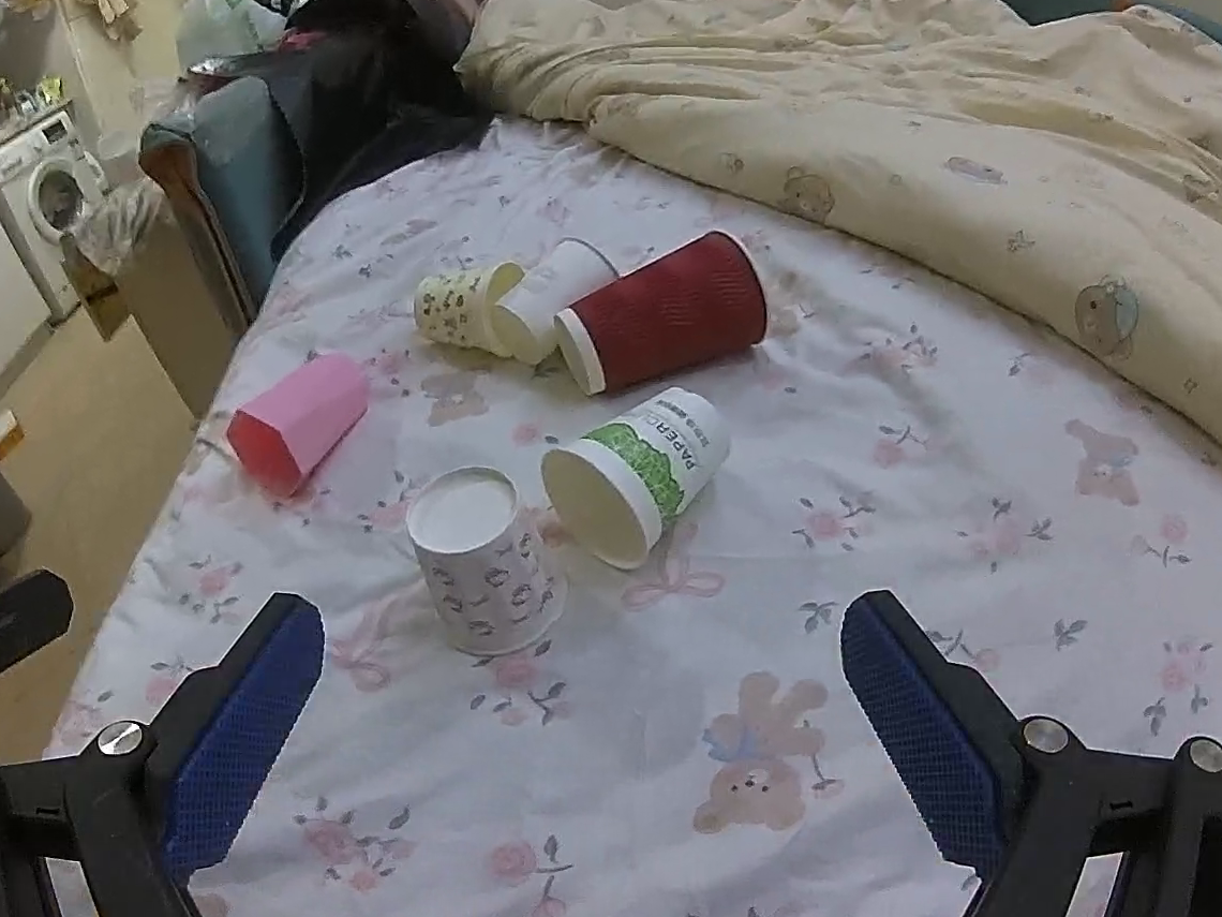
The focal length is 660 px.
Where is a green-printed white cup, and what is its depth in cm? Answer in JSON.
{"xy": [628, 477], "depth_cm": 30.0}
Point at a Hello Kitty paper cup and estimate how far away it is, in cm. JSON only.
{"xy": [456, 302], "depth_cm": 46.1}
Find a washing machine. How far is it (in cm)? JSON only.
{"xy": [45, 182], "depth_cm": 195.9}
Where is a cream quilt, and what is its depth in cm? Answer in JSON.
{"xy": [1099, 173], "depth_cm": 43.7}
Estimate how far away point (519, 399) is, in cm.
44.5
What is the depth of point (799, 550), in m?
0.321
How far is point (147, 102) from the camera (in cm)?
83.0
